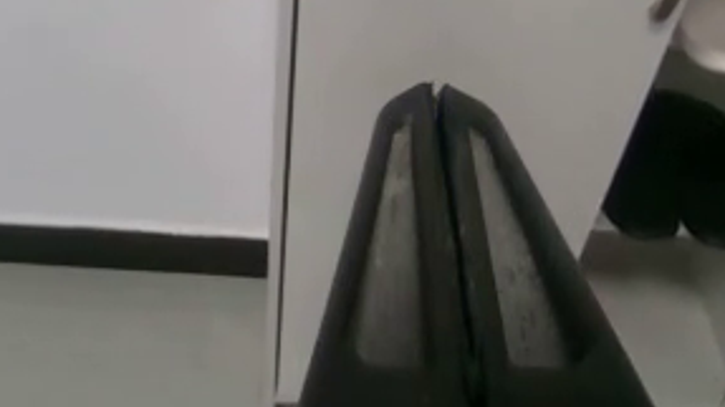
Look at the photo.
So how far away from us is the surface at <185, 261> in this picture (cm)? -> 102.3 cm
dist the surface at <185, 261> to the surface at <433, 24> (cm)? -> 62.4 cm
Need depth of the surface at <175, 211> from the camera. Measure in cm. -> 98.0 cm
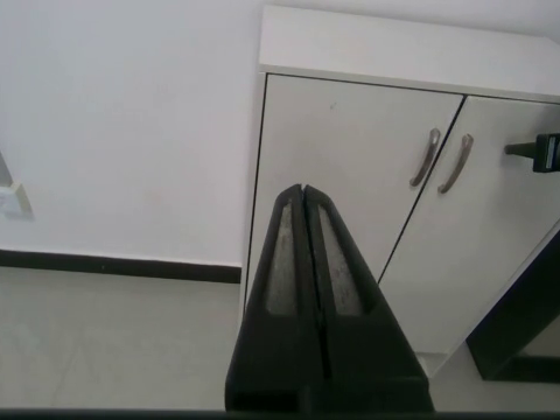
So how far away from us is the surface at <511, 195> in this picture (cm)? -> 56.0 cm
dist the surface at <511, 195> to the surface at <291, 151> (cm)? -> 33.7 cm
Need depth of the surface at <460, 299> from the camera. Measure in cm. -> 72.7 cm
